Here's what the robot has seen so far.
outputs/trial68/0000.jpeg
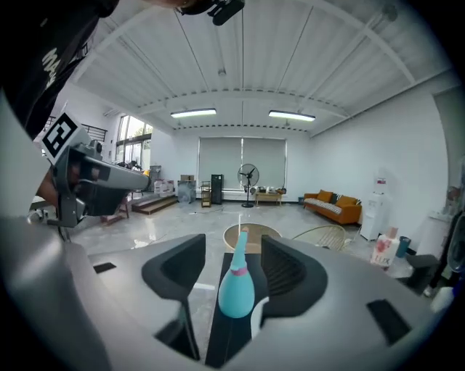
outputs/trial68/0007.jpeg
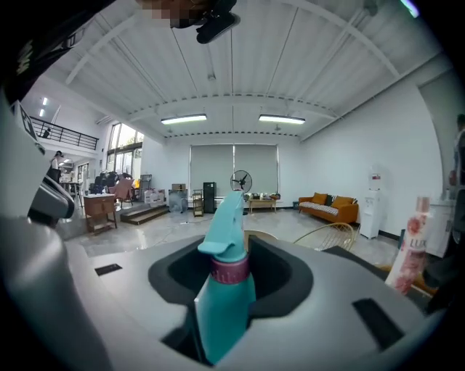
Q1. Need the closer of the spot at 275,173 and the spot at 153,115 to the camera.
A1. The spot at 153,115.

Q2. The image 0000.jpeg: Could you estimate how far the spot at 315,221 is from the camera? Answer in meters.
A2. 2.24 m.

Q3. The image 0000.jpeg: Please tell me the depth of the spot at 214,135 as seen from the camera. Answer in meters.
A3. 3.95 m.

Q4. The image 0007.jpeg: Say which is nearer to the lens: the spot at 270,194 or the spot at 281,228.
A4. The spot at 281,228.

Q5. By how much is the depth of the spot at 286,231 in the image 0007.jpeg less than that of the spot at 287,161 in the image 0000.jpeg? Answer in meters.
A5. 1.76 m.

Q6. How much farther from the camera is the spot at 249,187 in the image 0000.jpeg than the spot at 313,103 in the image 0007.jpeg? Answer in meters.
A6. 1.79 m.

